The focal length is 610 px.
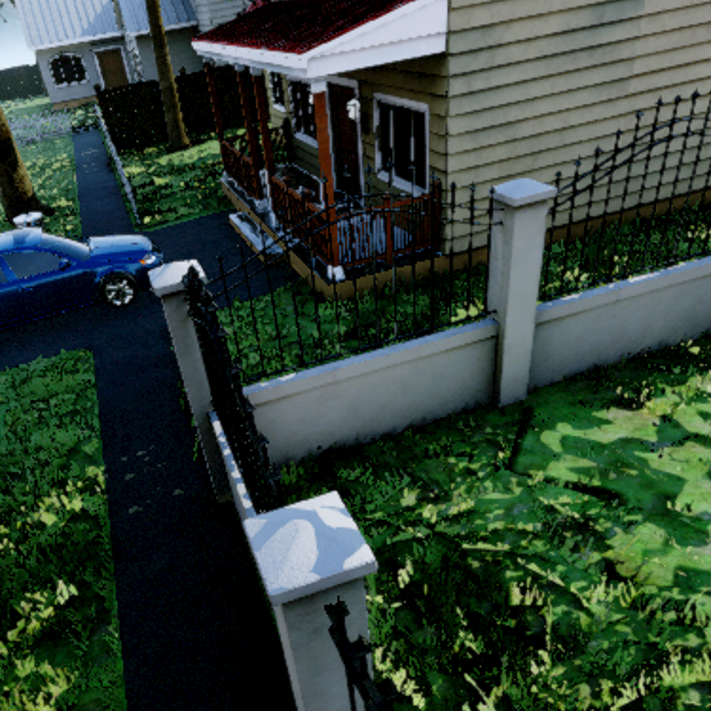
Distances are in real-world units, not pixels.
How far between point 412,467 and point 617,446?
201 cm

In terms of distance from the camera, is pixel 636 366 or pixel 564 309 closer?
pixel 564 309

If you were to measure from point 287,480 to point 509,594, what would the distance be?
2.48m

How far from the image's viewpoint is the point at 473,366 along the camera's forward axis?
22.3ft

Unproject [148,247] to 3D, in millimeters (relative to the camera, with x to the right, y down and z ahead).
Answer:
(-3813, -1926, 11015)

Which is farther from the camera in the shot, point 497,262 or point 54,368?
point 54,368

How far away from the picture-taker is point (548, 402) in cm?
705

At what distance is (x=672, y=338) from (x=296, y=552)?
6879 millimetres

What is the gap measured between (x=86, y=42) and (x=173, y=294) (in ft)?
125

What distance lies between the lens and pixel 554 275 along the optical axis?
9866 millimetres

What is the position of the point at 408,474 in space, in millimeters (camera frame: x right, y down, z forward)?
(519, 1250, 6205)

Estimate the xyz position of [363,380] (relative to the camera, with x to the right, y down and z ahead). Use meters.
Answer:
(0.05, 0.29, 6.30)

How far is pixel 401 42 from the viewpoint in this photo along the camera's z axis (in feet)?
27.9

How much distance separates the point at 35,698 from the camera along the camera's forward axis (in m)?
4.19

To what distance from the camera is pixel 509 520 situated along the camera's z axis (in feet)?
18.3

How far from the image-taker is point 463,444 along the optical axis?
21.5 ft

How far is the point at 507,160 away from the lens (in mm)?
9855

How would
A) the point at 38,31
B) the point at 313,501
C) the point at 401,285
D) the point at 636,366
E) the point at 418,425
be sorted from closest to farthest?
the point at 313,501, the point at 418,425, the point at 636,366, the point at 401,285, the point at 38,31

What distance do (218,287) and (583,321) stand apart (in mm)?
6340

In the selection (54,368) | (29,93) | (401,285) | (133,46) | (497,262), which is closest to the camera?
(497,262)

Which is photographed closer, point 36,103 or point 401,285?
point 401,285

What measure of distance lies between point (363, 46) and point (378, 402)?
15.6 feet

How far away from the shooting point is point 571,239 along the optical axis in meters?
11.0
